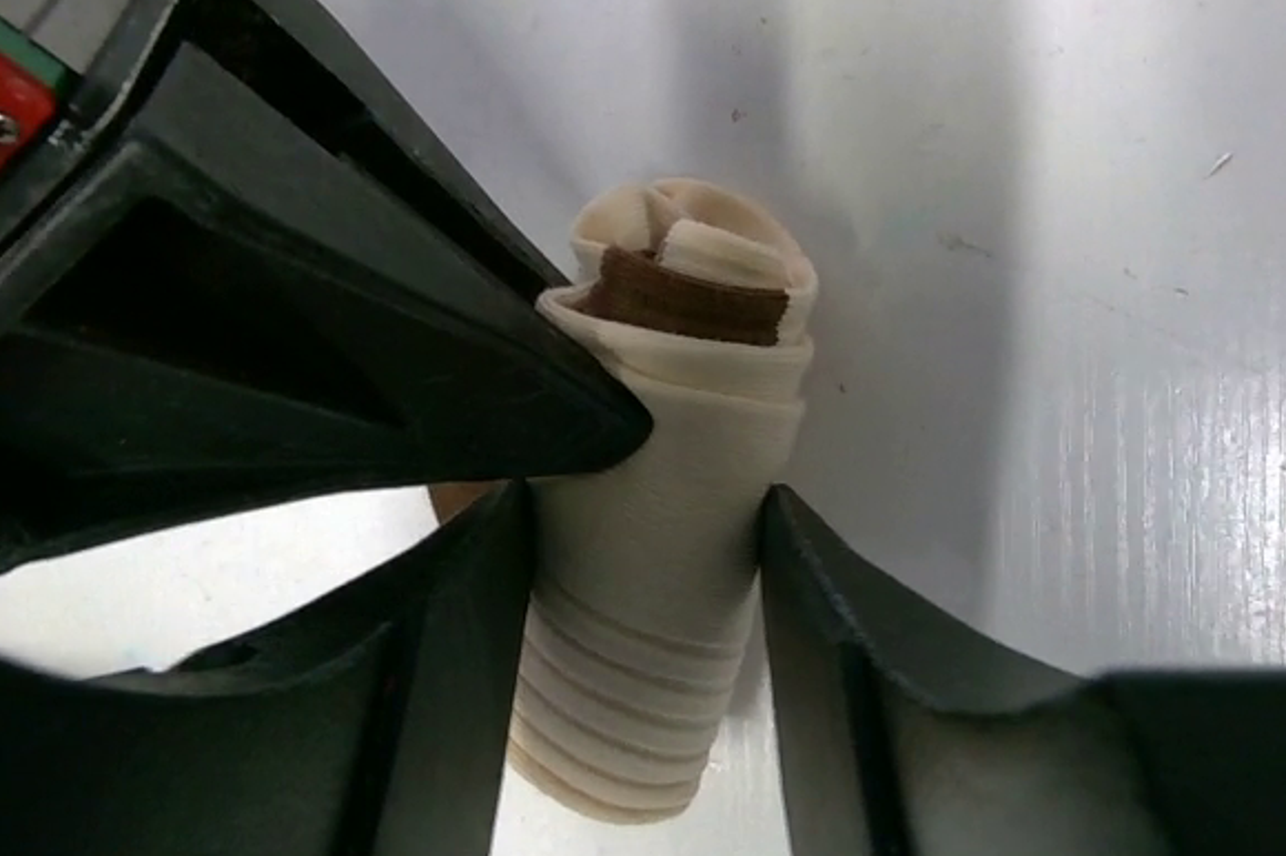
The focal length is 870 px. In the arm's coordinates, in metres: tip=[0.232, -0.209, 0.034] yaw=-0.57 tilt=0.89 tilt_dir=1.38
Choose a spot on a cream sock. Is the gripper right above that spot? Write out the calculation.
Cream sock: at (644, 602)
Spot straight below the gripper: (647, 499)
Gap right in the image ~ 0.006 m
Gap up in the image ~ -0.014 m
Image right, in the arm's axes = (cos(yaw), sin(yaw)) = (cos(-0.57), sin(-0.57)) = (0.842, -0.540)
Image up, in the arm's axes = (-sin(yaw), cos(yaw)) = (0.540, 0.842)
Move = gap right * image right + gap up * image up = 0.006 * (0.842, -0.540) + (-0.014) * (0.540, 0.842) = (-0.003, -0.015) m
Target = tip + move = (0.232, -0.209) + (-0.003, -0.015) = (0.229, -0.224) m
Length of the move = sqrt((-0.003)**2 + (-0.015)**2) = 0.015 m
Lined up (within 0.02 m)? 0.015 < 0.02, so yes
